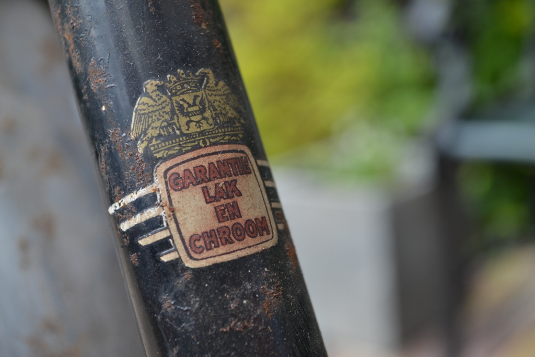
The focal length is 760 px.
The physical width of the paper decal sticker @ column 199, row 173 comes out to 3 cm.
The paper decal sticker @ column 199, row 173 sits 12 cm from the camera.
